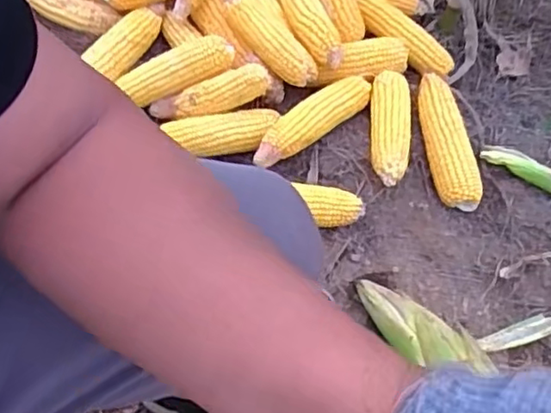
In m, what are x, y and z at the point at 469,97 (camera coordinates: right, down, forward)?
(0.298, -0.167, 0.926)

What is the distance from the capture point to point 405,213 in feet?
2.824

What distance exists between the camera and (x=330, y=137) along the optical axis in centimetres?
88.8

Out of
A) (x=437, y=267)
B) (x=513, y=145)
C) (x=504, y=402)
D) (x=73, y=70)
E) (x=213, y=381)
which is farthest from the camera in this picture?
(x=513, y=145)

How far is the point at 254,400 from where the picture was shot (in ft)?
0.788

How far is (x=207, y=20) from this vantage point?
933mm

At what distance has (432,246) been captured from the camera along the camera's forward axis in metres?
0.821

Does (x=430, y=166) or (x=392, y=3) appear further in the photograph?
(x=392, y=3)

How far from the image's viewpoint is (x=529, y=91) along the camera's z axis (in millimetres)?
974

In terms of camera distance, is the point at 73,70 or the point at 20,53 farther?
the point at 73,70

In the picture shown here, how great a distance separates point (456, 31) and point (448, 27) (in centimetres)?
1.4

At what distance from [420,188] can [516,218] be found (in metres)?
0.140

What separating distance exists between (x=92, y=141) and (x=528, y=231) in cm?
70.2

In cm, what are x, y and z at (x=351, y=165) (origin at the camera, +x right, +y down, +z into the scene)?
(10.9, -5.8, 86.9)

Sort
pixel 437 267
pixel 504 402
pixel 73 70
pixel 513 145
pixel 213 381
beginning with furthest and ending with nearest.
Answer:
1. pixel 513 145
2. pixel 437 267
3. pixel 73 70
4. pixel 213 381
5. pixel 504 402

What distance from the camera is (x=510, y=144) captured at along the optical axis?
2.964 feet

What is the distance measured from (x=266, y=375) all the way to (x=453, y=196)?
66.1 cm

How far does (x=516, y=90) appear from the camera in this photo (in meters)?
0.974

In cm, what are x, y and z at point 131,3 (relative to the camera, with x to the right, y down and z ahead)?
(-21.6, -30.6, 93.1)

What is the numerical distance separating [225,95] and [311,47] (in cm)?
14.0

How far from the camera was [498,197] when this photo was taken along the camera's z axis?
870 mm

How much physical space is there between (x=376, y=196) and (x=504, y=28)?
16.75 inches
